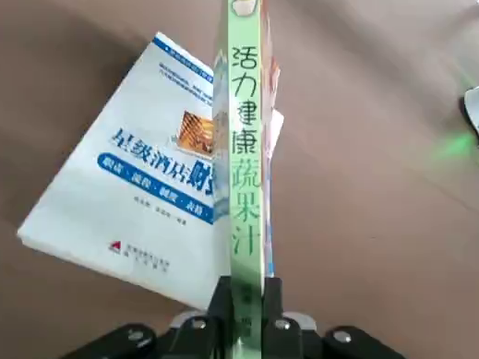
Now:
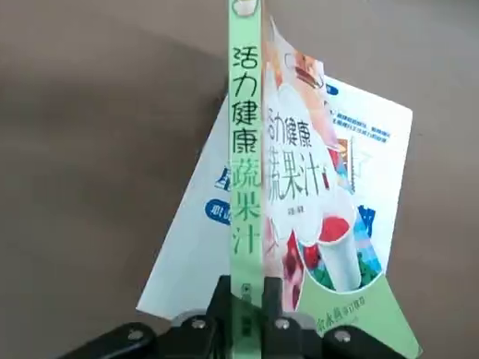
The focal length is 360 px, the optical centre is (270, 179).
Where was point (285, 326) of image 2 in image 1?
on the gripper
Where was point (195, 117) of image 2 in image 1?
[96, 83]
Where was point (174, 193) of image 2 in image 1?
[66, 146]
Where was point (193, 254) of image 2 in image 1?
[80, 196]
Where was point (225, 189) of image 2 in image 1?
[118, 147]
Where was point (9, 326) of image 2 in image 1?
out of view
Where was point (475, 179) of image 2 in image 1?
[326, 179]
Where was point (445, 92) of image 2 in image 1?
[313, 109]
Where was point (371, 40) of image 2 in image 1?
hidden
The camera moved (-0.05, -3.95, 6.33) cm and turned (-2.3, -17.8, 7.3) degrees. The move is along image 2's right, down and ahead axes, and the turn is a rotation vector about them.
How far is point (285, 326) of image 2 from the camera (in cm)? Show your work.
Match in image 1: it moves with the camera, so can't triangulate
Depth ≈ 10.7 cm
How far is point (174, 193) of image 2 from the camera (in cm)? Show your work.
Match in image 1: (66, 146)
Lens distortion: small
Without the rotation = (66, 146) rotated by (2.3, 17.8, -7.3) degrees = (192, 153)
Parallax in y = 153 − 193 = -40 px
Pixels from centre = 153 − 179 = -26 px
Depth = (focal length × move down − pixels from centre × move ahead) ÷ parallax = (360 × (-3.95) − (-26) × 6.33) ÷ (-40) = (-1422 − (-164.58)) ÷ (-40) = -1257.42 ÷ (-40) = 31.4 cm
